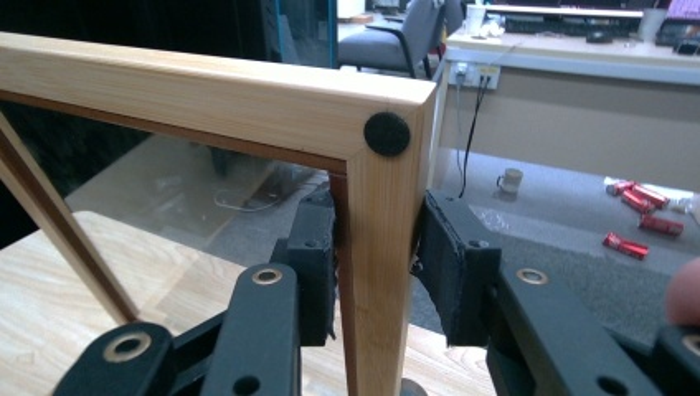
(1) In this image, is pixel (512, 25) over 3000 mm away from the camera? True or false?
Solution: False
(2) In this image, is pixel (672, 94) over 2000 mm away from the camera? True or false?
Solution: False
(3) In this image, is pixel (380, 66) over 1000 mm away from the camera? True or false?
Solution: True
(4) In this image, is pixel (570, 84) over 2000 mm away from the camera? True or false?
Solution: False
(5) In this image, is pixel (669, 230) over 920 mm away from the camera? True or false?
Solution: True
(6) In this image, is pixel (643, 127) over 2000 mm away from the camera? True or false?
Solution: False
